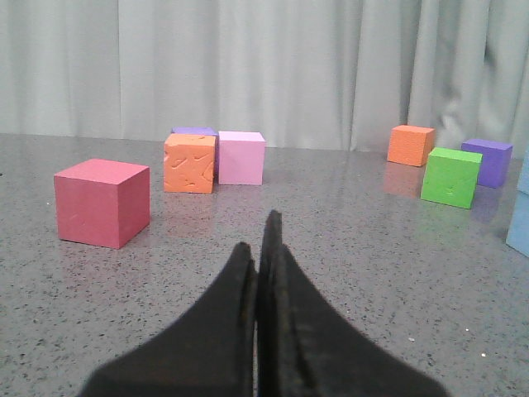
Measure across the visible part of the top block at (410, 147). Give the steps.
Physical span ≈ 6.9 cm
Opposite edges: (408, 165), (414, 126)
Apparent span = √((414 - 408)² + (165 - 126)²) = 39 px
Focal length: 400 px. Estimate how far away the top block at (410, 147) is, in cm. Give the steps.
Distance from the camera = focal length · physical span / apparent span = 400 · 6.9 / 39 = 70.8 cm
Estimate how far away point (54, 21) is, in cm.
71.6
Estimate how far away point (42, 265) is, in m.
0.33
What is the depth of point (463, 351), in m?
0.26
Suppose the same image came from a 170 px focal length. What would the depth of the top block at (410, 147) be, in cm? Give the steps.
Distance from the camera = focal length · physical span / apparent span = 170 · 6.9 / 39 = 30.1 cm
